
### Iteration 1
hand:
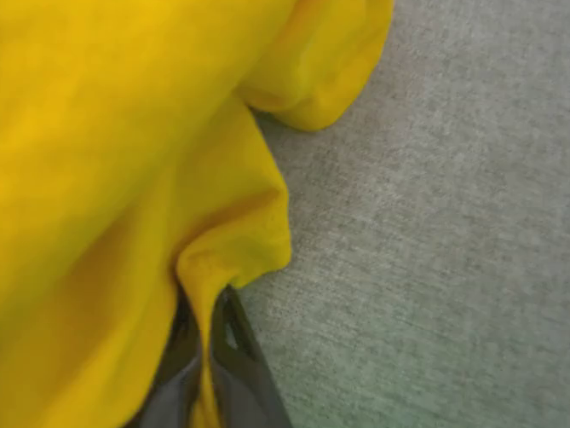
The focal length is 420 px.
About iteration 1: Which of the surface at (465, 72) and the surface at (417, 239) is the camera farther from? The surface at (465, 72).
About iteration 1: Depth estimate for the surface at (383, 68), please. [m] 0.135 m.

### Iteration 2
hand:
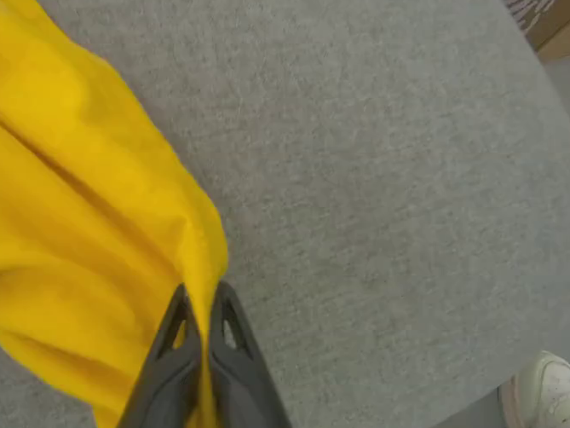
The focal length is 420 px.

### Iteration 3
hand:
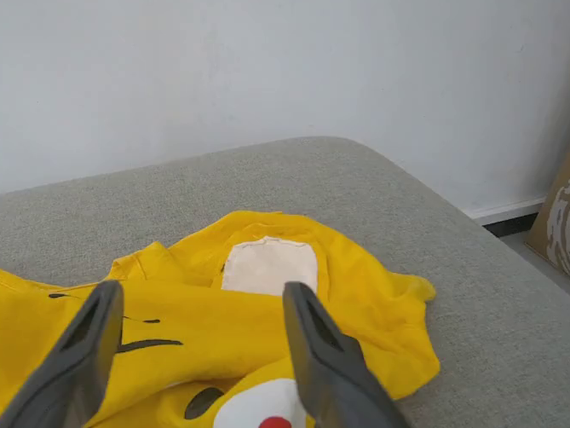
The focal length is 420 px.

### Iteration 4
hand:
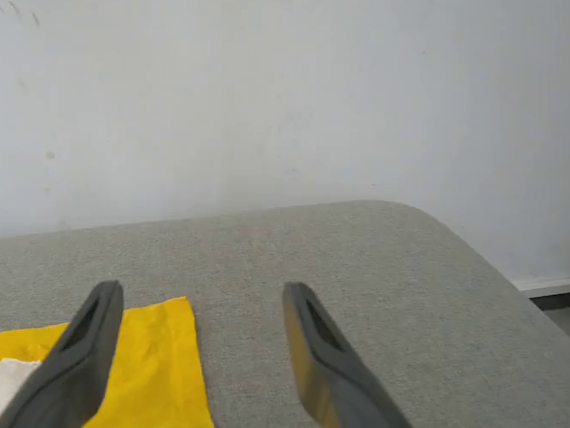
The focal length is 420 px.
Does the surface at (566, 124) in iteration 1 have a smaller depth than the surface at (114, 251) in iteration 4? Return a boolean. True
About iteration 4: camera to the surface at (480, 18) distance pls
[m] 0.535 m.

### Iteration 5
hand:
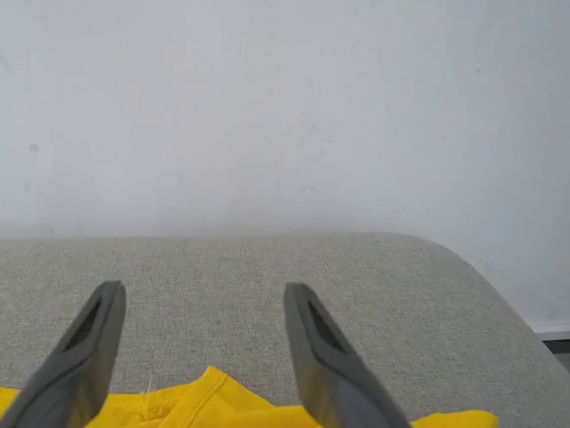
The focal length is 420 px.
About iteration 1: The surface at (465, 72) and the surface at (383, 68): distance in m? 0.026 m.
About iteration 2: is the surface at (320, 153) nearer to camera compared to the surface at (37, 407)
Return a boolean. False
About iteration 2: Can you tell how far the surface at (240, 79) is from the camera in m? 0.158 m.
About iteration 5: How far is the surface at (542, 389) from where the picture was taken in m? 0.317 m.
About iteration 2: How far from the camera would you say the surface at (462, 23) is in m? 0.211 m.
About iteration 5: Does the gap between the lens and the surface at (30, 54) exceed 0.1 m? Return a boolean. True
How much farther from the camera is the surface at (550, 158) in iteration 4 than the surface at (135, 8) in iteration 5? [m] 0.317 m.
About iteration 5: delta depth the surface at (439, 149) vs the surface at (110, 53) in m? 0.141 m.
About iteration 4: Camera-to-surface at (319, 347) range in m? 0.089 m.
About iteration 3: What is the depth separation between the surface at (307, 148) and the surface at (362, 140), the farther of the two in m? 0.185 m.
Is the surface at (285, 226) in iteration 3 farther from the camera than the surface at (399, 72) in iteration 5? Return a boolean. False
